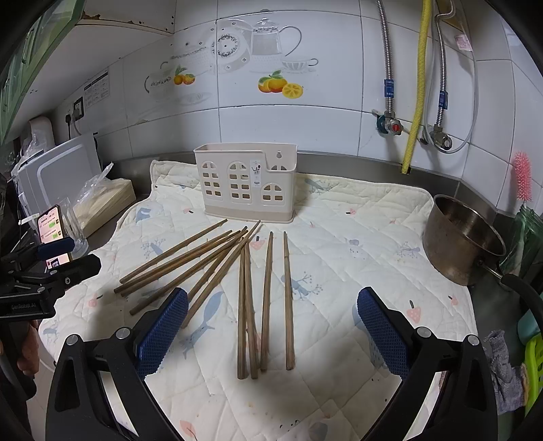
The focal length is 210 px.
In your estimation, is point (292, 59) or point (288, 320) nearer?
point (288, 320)

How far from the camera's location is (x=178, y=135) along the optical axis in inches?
19.00

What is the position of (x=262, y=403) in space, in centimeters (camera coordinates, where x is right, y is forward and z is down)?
(-0.8, 14.9, 16.4)

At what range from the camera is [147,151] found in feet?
1.718

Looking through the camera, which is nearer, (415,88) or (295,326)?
(295,326)

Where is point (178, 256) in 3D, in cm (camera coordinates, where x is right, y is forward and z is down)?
(-15.2, 31.9, 4.2)

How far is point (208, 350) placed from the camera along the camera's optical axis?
197mm

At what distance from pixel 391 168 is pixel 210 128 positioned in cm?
44.5

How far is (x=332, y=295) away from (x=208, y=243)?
220 millimetres

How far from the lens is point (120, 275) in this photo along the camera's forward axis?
11.10 inches

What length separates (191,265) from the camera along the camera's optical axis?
0.312 meters

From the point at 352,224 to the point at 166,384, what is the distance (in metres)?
0.407

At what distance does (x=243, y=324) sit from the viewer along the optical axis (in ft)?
0.738

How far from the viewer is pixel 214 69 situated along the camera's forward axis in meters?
0.369

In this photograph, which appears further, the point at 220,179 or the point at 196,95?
the point at 196,95

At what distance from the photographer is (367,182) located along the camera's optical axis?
0.433 metres

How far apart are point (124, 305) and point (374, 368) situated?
33.4 cm

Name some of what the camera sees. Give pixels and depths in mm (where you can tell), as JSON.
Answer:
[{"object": "metal pot", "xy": [461, 237]}, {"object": "tiled wall", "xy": [407, 129], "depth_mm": 365}]
